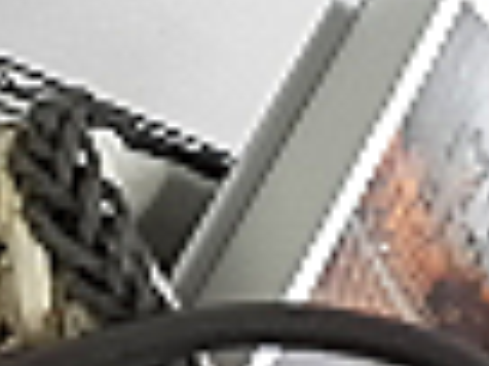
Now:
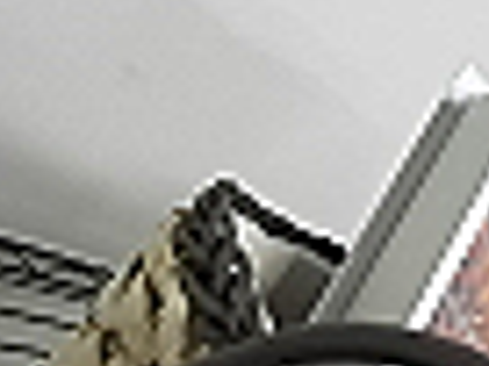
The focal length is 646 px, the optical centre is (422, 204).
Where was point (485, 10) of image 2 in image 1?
out of view
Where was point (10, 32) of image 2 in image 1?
out of view
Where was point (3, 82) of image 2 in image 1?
out of view
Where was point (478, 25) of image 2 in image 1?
out of view
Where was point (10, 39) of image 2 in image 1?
out of view
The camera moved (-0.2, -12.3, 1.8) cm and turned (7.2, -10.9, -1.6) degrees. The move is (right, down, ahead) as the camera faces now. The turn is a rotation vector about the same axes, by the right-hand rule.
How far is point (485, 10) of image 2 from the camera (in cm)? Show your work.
Match in image 1: out of view, so can't triangulate
Depth ≈ 57.3 cm
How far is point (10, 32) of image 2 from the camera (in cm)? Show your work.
Match in image 1: out of view, so can't triangulate
Depth ≈ 40.9 cm
